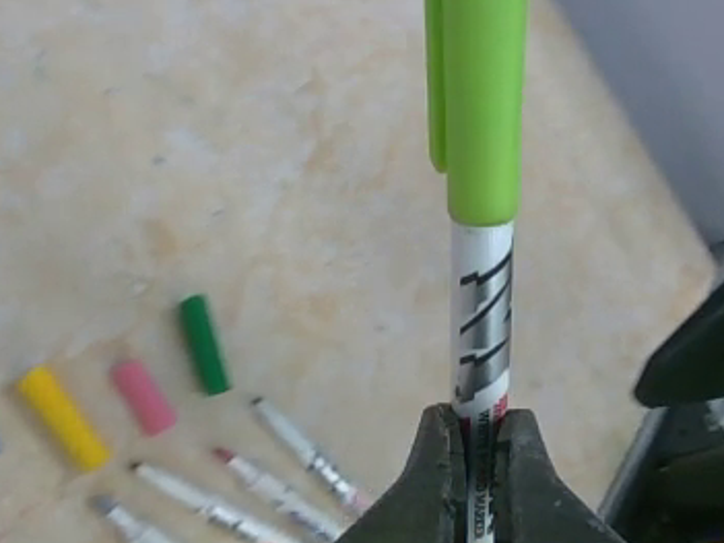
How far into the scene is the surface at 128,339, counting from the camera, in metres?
Its depth is about 0.342 m.
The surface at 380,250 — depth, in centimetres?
It's about 44.2 cm away.
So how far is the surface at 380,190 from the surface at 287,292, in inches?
The distance is about 3.7 in.
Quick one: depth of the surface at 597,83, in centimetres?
I'd say 65.3 cm.
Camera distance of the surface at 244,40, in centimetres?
The depth is 43.6 cm.
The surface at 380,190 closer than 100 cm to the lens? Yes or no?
yes
